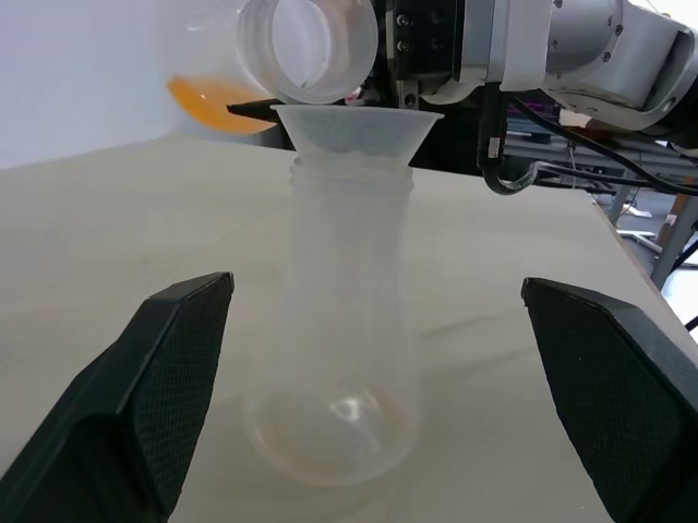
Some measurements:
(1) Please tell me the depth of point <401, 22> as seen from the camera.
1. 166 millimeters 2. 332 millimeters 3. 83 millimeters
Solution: 1.
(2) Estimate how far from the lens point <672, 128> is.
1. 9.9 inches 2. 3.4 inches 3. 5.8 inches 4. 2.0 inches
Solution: 1.
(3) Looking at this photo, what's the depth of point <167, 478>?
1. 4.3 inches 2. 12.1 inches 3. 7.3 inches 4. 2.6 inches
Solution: 4.
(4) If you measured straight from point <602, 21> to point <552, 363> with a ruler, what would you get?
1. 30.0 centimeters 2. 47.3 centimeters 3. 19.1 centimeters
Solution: 3.
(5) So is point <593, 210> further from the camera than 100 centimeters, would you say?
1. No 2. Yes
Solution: 1.
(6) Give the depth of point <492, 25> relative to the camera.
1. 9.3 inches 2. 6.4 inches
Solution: 2.
